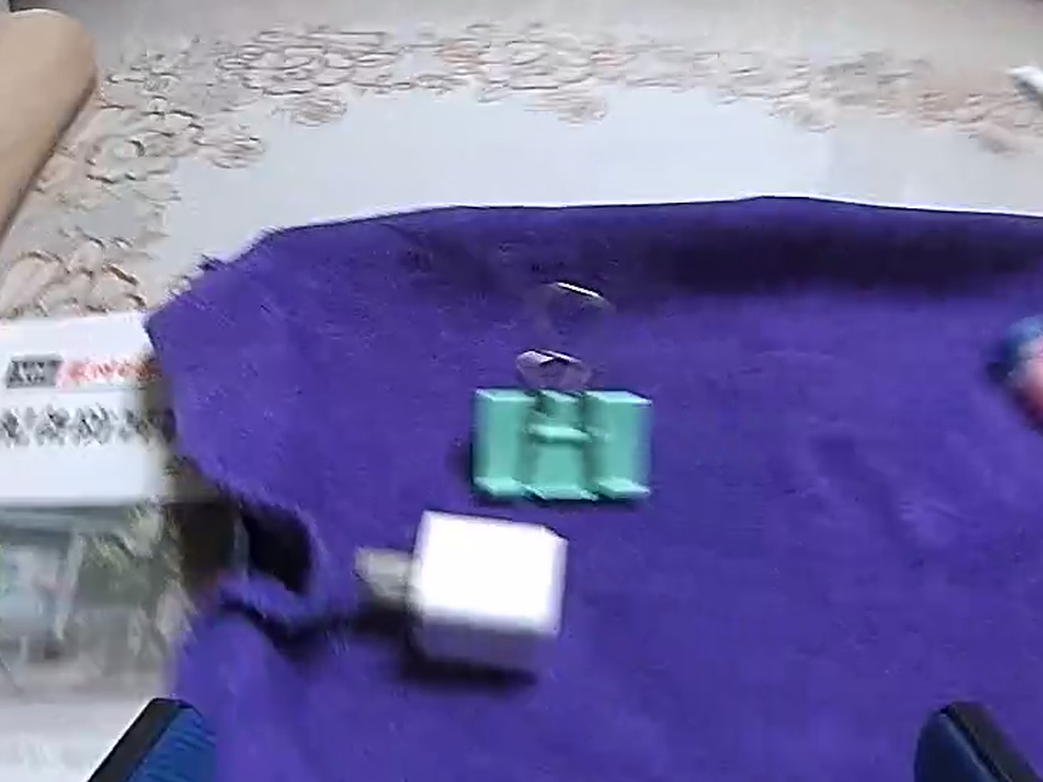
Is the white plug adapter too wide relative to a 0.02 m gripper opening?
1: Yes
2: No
1
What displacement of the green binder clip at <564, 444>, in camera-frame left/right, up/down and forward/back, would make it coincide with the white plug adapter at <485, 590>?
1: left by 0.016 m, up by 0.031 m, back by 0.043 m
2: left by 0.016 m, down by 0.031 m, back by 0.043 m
2
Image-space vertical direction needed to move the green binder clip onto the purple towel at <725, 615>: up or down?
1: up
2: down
2
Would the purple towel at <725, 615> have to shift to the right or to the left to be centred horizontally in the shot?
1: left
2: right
1
